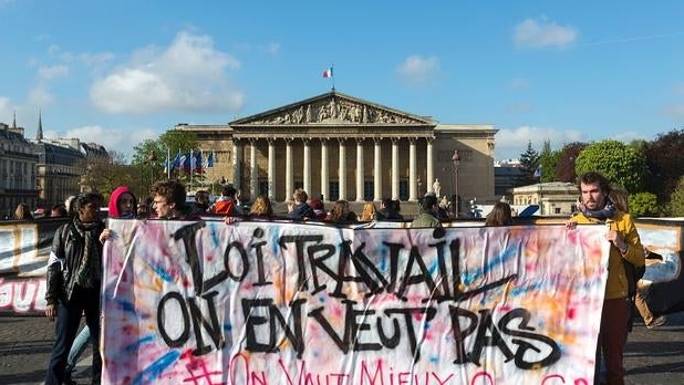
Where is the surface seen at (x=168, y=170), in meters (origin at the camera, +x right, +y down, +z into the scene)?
(-15.35, -1.91, 58.56)

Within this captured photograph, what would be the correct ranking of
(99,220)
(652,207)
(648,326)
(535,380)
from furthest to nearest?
(652,207) → (648,326) → (99,220) → (535,380)

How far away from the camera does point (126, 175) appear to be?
7500 centimetres

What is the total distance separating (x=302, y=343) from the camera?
17.6 feet

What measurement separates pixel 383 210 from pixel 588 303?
7682mm

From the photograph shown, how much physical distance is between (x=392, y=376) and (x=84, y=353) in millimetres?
4915

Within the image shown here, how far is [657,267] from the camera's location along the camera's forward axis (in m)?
10.4

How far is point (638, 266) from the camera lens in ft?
17.8

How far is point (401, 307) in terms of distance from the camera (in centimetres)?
540

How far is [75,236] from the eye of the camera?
6157 millimetres

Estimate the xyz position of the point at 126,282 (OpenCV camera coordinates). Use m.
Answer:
(-1.78, 0.75, 5.48)

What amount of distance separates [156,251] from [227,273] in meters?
0.63

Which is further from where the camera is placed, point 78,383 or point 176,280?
point 78,383

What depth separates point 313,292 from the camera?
5415 millimetres

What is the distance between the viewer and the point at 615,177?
247 ft

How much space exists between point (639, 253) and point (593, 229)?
0.40 meters

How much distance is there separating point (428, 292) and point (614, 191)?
1.97 meters

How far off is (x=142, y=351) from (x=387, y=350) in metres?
1.99

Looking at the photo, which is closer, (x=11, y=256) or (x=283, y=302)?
(x=283, y=302)

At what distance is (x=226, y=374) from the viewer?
529 cm

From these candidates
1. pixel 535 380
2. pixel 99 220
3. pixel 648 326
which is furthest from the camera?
pixel 648 326

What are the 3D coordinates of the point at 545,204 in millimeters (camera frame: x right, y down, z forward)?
(24511, 1405, 79751)
